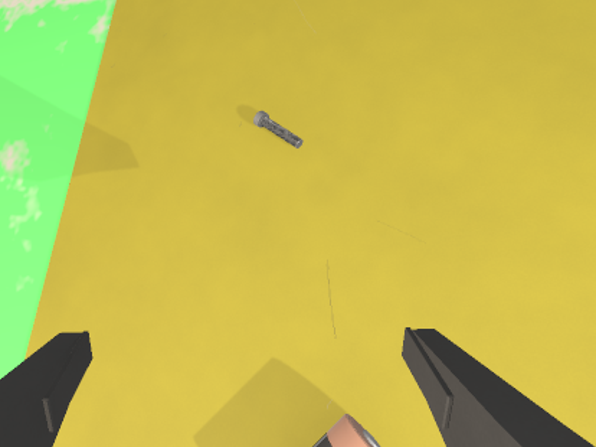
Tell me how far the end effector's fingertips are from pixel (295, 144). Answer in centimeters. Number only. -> 14.0
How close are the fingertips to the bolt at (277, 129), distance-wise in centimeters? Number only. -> 14.9
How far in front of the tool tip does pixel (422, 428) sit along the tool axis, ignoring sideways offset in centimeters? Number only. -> 4.2
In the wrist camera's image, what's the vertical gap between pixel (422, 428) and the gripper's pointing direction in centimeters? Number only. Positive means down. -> 7.3
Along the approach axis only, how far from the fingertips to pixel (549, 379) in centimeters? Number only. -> 4.2
